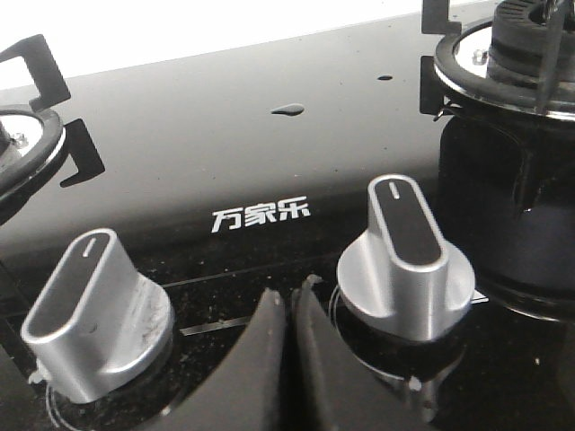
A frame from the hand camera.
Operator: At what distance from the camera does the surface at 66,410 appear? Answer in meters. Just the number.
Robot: 0.137
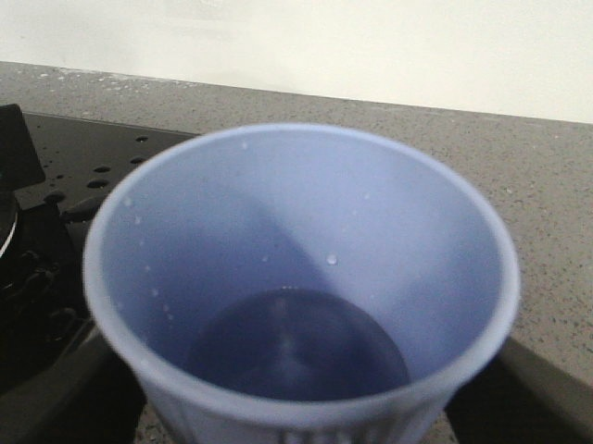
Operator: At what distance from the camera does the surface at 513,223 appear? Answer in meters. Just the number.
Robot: 0.273
